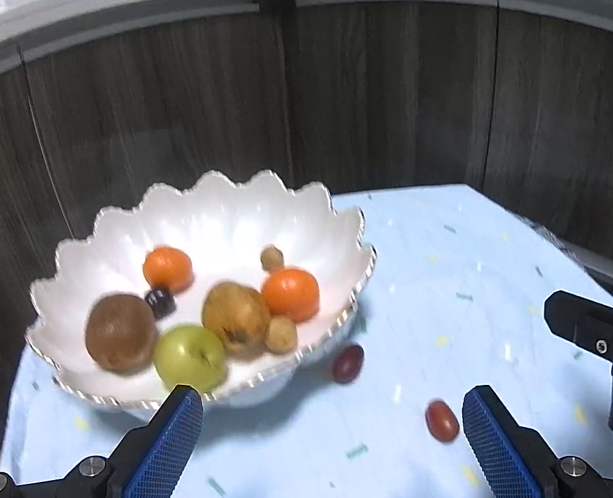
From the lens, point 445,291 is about 32.2 cm away.
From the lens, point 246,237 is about 39.0 cm away.
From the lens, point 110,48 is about 40.7 cm away.
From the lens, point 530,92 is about 39.6 cm away.
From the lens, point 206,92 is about 55.1 cm away.
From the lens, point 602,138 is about 35.2 cm away.
